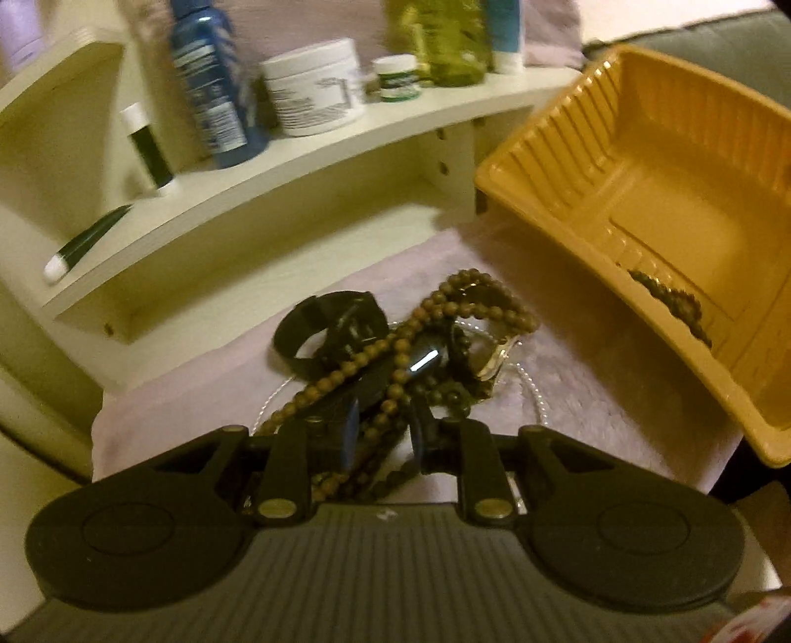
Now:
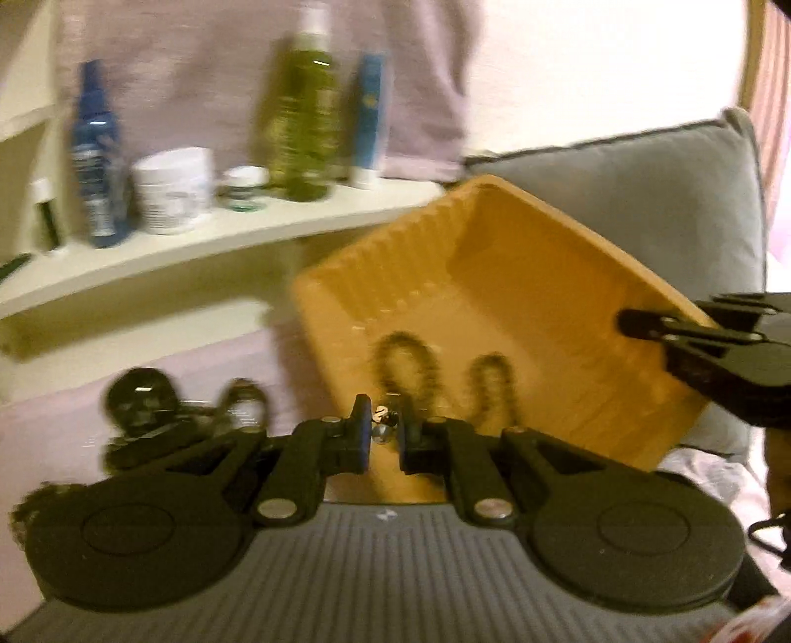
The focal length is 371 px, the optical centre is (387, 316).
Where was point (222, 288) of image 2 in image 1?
[371, 201]
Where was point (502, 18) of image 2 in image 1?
out of view
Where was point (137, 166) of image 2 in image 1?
[266, 61]
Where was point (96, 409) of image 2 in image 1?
[257, 364]
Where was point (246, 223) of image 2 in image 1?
[408, 111]
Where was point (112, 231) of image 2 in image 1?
[244, 140]
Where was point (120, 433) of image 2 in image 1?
[301, 384]
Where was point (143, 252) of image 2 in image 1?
[297, 154]
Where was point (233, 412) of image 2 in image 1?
[453, 323]
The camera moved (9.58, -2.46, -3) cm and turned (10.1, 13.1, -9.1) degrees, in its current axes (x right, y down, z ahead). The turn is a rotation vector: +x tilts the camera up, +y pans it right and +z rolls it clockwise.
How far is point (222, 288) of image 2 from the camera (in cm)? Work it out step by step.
Same point in image 1: (371, 201)
Lens distortion: too large to triangulate
Estimated depth ≈ 36.3 cm
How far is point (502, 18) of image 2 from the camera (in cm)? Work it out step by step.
Same point in image 1: out of view, so can't triangulate
Estimated depth ≈ 35.7 cm
